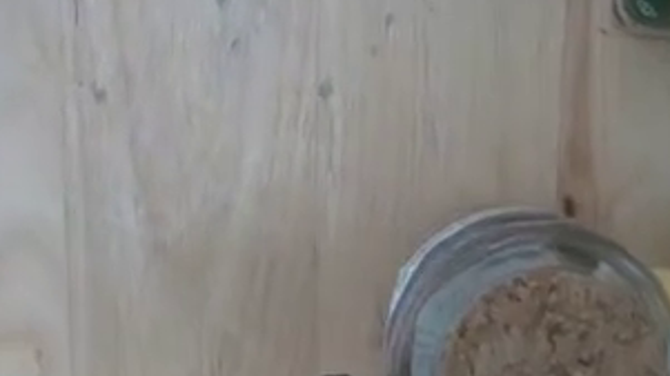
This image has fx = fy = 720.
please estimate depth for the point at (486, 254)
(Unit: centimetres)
The point at (486, 254) sits about 9.2 centimetres away.
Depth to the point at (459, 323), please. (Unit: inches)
It's 3.6 inches away.
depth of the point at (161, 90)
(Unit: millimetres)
Somewhere near 145 millimetres.
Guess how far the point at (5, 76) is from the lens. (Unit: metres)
Looks like 0.147 metres.
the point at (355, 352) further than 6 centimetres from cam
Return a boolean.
true
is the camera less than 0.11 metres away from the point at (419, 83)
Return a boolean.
false
